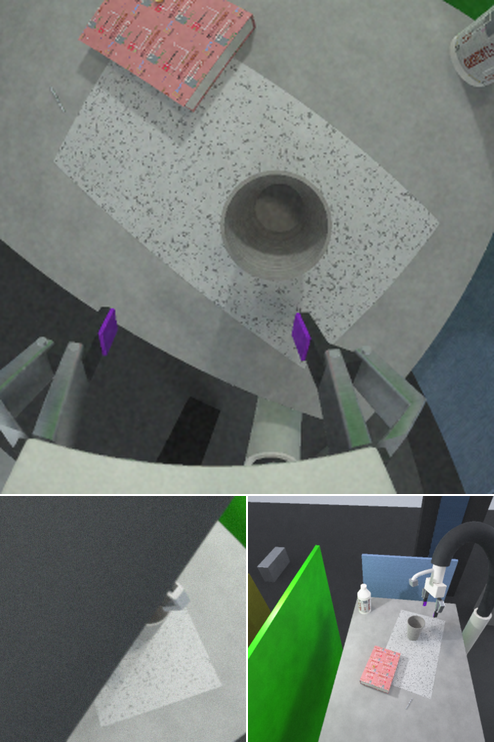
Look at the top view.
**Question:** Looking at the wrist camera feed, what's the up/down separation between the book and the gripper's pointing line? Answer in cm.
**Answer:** 20.0 cm up

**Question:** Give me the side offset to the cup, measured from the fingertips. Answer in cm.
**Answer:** 7.4 cm right

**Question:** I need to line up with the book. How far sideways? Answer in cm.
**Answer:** 4.3 cm left

